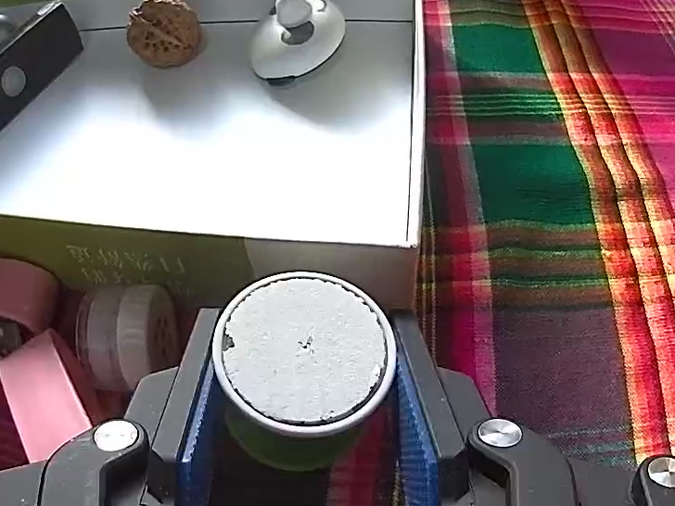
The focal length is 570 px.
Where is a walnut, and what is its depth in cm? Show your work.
Location: (162, 35)
Opposite edges: (138, 55), (191, 8)
Size in pixels = √((191 − 138)² + (55 − 8)²) = 71 px
Physical size ≈ 2.8 cm
Depth = focal length × physical size ÷ size in pixels = 570 × 2.8 ÷ 71 = 22.5 cm
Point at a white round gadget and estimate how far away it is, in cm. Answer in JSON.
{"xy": [301, 31], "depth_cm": 20.3}
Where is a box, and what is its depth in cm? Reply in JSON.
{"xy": [198, 177], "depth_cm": 18.6}
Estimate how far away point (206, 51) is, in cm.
23.5
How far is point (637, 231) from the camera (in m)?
0.153
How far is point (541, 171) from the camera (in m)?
0.173
